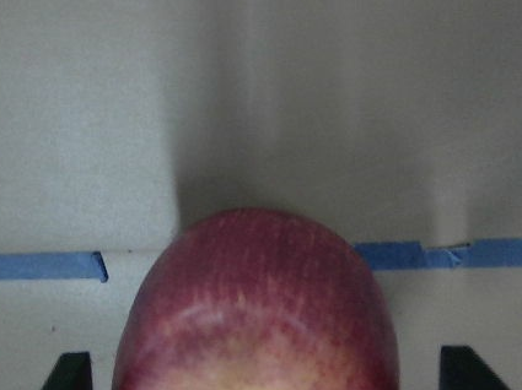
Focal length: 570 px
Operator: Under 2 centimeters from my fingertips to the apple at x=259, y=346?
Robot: no
